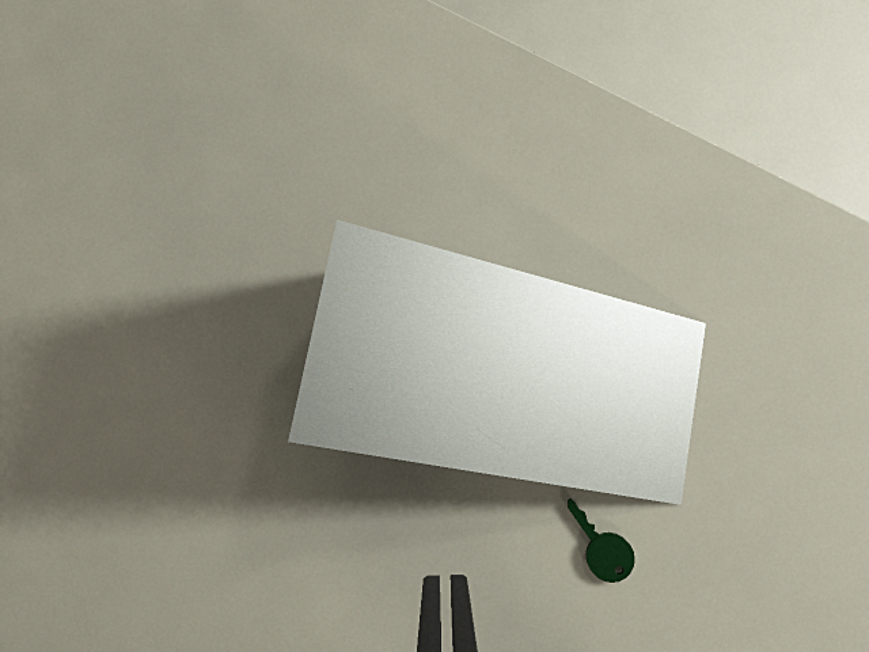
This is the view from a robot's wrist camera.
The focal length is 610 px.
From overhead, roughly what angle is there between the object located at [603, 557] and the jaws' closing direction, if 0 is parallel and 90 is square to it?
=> 38 deg
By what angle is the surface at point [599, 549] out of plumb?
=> 90 deg
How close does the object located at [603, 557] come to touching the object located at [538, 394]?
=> 0.007 meters
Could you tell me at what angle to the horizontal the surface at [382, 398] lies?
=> 24 deg
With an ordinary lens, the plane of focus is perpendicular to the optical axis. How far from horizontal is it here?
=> 9 deg
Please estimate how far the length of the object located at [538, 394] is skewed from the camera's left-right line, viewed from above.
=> 11 deg
